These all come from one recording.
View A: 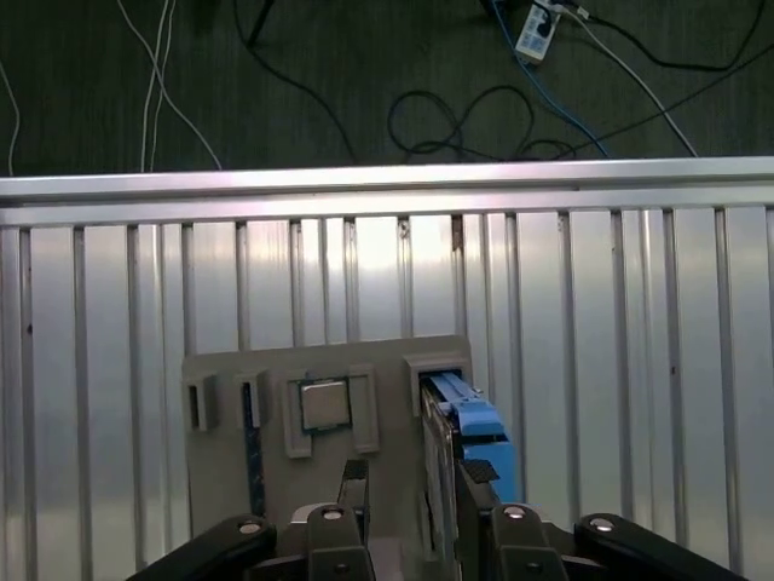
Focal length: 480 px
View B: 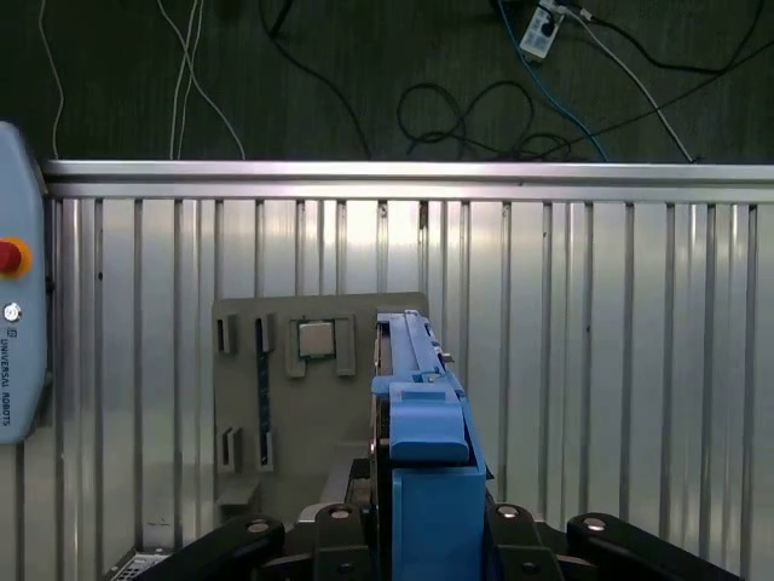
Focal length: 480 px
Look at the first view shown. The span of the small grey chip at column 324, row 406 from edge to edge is 3 centimeters.
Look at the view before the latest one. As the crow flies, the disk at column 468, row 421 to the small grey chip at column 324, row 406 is 16 centimeters.
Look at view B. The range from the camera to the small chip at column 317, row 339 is 45 centimeters.
